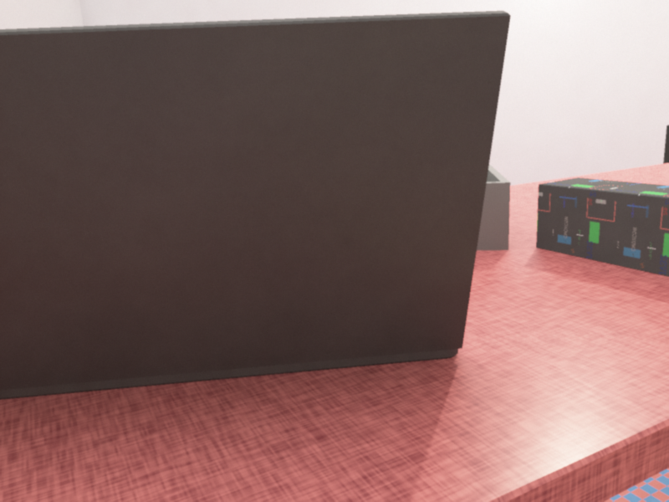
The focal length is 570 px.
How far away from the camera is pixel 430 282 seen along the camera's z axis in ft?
1.111

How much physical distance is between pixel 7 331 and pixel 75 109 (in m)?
0.143

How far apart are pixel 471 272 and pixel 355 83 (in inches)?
5.29

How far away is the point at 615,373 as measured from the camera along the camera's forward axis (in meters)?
0.344

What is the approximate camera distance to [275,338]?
349mm

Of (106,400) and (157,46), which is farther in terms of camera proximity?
(106,400)

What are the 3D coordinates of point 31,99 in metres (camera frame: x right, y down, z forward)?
(-0.136, -0.068, 0.257)

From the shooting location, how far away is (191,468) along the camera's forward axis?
273mm

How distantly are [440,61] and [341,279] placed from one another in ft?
0.426

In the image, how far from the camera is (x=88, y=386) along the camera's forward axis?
0.352 m

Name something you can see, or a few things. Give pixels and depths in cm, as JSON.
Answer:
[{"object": "laptop", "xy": [240, 196], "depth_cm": 29.4}]

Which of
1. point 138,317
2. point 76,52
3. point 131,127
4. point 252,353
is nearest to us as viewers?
point 76,52

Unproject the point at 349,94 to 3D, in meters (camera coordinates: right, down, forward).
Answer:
(0.007, -0.074, 0.272)

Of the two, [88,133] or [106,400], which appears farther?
[106,400]

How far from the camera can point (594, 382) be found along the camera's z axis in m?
0.334

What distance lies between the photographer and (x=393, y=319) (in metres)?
0.351

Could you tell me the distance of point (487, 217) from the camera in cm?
62.7

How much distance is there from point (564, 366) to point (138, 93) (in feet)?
0.946
